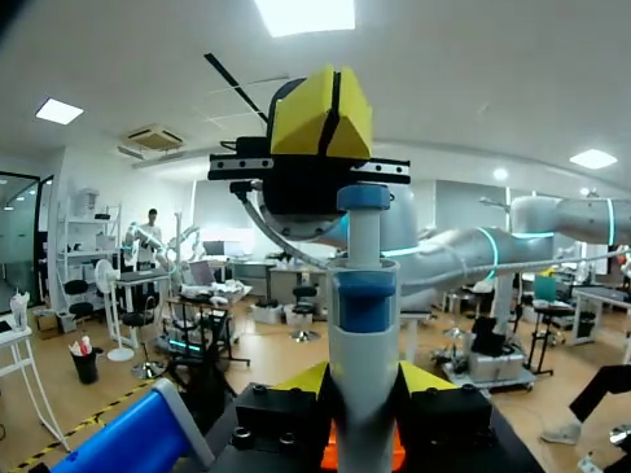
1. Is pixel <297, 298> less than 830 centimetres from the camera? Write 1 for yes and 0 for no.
1
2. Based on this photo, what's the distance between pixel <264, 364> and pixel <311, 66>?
Around 270 centimetres, point to point.
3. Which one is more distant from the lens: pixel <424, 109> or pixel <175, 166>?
Pixel <175, 166> lies farther out.
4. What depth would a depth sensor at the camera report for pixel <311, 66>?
Around 202 centimetres.
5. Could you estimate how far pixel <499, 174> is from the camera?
Roughly 395 centimetres from the viewpoint.
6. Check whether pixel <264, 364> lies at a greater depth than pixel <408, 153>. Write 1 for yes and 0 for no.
0
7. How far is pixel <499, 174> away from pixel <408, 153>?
Estimated: 181 centimetres.
